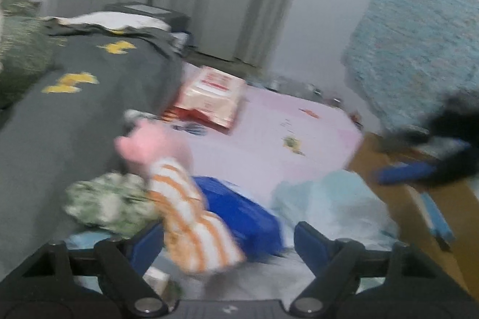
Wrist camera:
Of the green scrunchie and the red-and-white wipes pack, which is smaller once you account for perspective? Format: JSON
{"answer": "green scrunchie"}

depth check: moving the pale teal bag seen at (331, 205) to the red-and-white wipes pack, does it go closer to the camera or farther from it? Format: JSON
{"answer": "farther"}

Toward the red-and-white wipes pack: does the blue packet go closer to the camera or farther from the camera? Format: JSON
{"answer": "farther"}

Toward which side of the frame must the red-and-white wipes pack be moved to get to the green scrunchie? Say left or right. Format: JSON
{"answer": "left"}

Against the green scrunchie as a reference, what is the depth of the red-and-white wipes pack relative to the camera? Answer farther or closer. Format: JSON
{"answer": "farther"}

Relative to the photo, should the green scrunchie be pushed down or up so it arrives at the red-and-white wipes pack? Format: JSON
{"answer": "up"}

